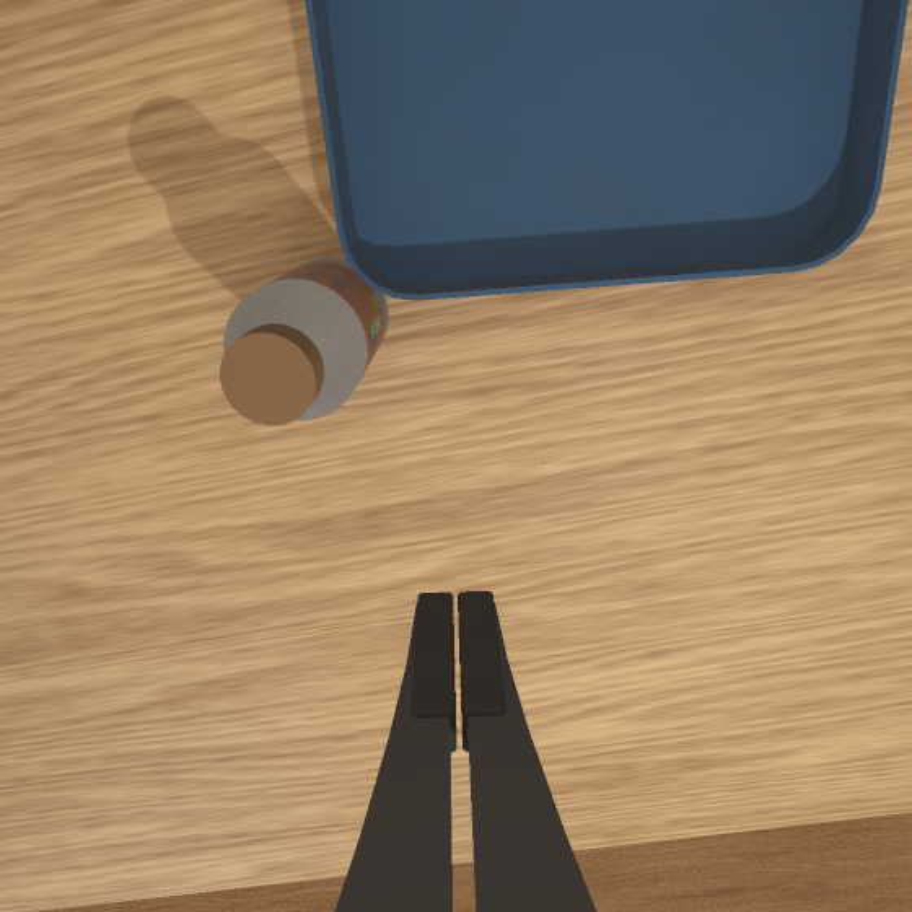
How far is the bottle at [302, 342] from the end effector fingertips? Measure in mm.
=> roughly 128 mm
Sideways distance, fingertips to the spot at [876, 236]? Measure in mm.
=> 179 mm to the right
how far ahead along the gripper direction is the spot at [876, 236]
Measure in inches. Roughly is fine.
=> roughly 8 in
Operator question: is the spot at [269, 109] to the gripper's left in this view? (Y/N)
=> Y
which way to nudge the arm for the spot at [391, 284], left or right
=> left
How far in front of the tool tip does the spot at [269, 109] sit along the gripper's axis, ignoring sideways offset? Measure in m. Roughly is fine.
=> roughly 0.22 m
